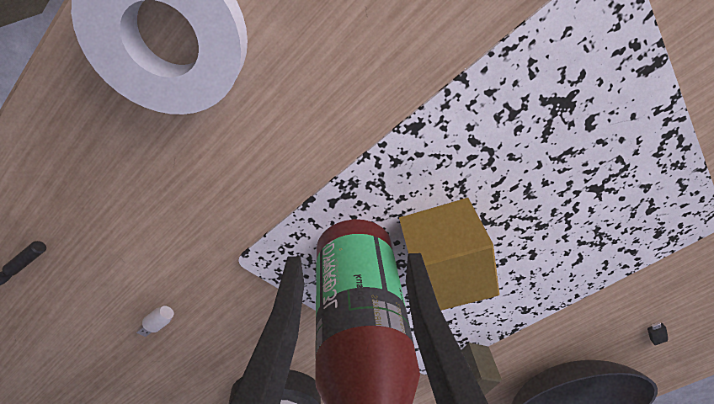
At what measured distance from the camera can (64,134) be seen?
0.21 metres

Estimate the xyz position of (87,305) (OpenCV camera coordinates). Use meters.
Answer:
(-0.205, 0.079, 0.289)

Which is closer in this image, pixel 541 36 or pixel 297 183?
pixel 541 36

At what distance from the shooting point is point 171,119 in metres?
0.21

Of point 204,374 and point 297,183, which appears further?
point 204,374

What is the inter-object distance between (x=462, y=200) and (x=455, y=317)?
0.432ft

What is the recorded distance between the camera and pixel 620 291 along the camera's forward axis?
33.1cm

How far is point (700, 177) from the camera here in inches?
10.15

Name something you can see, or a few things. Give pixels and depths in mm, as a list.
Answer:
- bottle (361, 319): 191 mm
- plug (156, 321): 286 mm
- bowl (588, 387): 427 mm
- block (454, 252): 218 mm

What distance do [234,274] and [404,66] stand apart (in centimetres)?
19.0

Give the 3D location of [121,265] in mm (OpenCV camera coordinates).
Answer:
(-166, 45, 267)

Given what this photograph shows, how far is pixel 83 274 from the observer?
269mm

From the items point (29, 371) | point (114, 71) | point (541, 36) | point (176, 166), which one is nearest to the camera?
point (114, 71)

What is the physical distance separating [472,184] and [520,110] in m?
0.05

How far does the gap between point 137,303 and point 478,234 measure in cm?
25.7

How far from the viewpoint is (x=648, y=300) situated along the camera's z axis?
34.3 centimetres

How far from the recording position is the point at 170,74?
0.582ft

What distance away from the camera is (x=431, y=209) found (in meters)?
0.25
